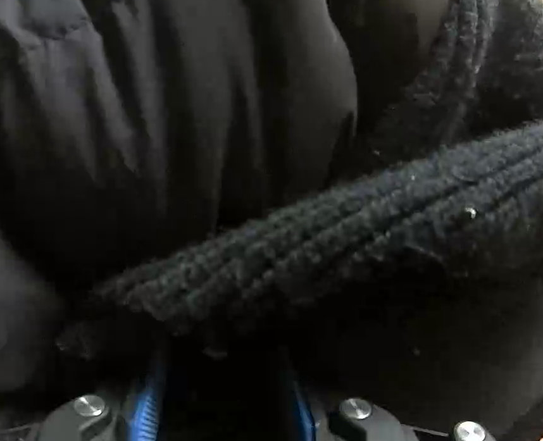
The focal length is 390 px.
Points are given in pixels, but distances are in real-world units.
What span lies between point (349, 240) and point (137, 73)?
0.069 meters

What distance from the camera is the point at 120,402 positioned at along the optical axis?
0.077 m

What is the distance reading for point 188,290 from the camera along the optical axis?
0.305ft

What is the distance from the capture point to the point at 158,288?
0.309ft

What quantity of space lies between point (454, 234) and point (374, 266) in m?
0.021

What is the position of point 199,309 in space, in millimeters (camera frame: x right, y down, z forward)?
(-17, 22, 92)

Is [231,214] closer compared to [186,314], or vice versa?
[186,314]

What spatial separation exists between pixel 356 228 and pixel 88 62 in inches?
3.09

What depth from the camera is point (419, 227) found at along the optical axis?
3.31 inches

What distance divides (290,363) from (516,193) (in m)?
0.073

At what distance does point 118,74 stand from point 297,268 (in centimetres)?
6.8

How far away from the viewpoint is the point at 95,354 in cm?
9.8

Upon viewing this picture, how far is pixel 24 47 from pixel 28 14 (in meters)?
0.012

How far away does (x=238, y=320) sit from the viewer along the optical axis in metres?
0.093

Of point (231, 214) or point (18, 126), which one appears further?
point (231, 214)

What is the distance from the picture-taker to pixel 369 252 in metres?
0.086

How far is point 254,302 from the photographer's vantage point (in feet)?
0.299

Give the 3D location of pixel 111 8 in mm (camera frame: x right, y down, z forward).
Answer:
(-41, -59, 88)

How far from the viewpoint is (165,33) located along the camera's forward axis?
0.315 feet

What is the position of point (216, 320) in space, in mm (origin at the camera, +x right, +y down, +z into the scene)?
(-13, 25, 93)
